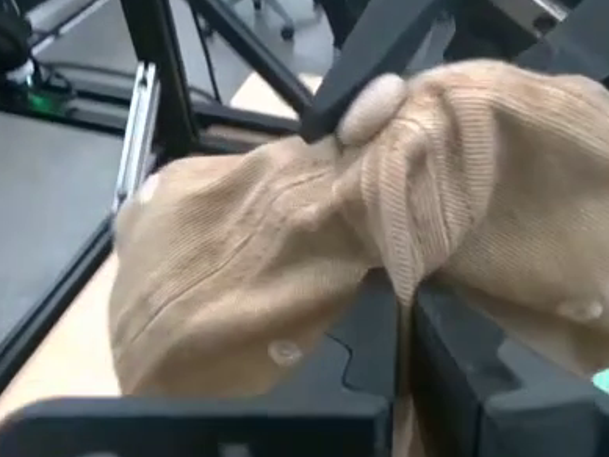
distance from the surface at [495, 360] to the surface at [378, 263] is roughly 4.1 centimetres
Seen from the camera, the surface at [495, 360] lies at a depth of 6.4 centimetres.
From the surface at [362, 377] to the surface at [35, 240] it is 182.2 centimetres.
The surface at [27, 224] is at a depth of 172.0 centimetres.
